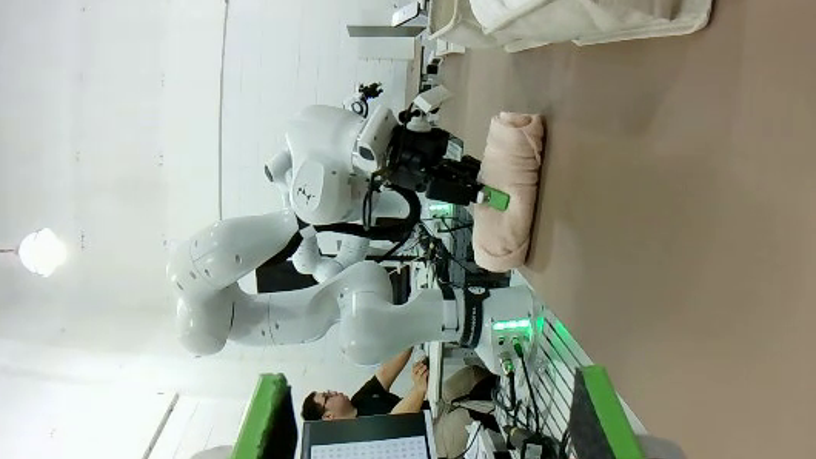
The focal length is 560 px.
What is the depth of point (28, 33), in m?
3.799
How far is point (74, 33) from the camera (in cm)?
396.6
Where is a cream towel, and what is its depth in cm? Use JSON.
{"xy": [510, 188], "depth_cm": 73.8}
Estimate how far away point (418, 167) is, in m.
0.753
